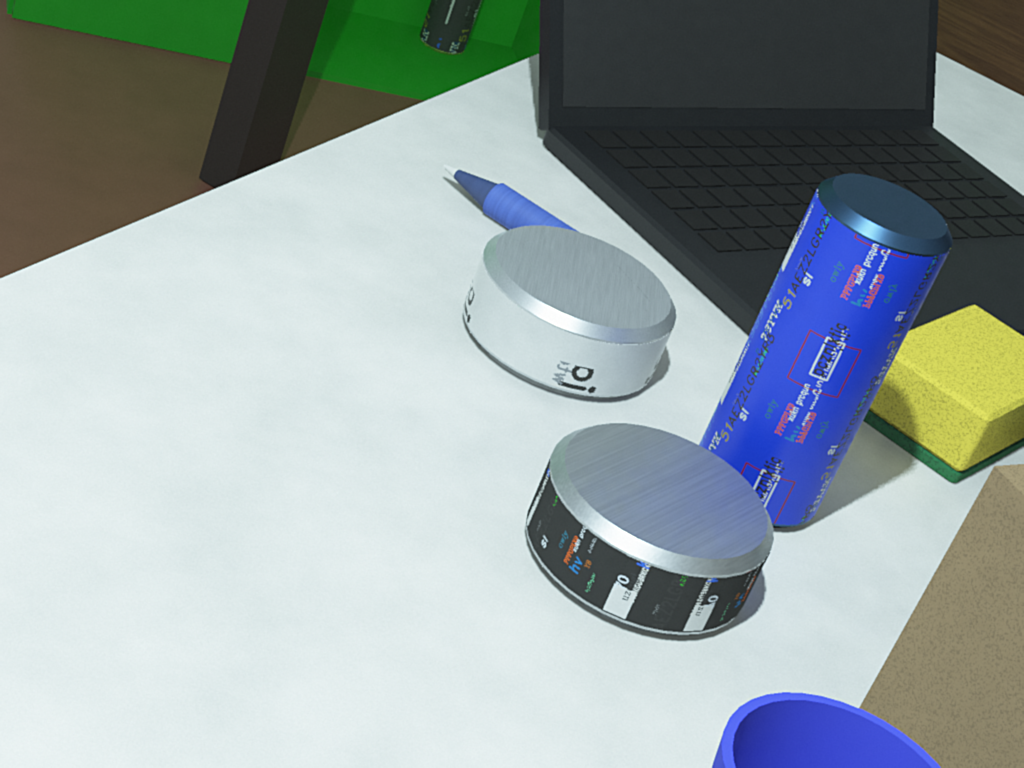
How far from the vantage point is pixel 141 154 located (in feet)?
7.401

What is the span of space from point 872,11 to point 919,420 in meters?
0.367

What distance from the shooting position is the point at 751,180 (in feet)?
3.371

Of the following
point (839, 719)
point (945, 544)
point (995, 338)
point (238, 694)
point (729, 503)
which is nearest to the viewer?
point (839, 719)

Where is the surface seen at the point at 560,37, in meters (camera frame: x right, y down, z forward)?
(0.024, -0.173, 1.000)

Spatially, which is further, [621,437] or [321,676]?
[621,437]

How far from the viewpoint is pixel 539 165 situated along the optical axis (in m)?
0.989

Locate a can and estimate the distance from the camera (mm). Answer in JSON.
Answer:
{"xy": [569, 312], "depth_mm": 796}

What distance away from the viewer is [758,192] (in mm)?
1017

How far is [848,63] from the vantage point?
113.7cm

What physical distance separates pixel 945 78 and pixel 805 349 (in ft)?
2.073

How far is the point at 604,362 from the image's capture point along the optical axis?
2.628 ft

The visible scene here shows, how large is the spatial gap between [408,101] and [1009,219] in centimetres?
159.4

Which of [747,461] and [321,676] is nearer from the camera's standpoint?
[321,676]

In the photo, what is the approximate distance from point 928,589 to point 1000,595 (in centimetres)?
3.0

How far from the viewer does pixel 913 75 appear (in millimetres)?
1174

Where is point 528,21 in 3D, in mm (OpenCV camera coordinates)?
(23, -511, 2818)

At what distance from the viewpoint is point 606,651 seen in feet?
2.227
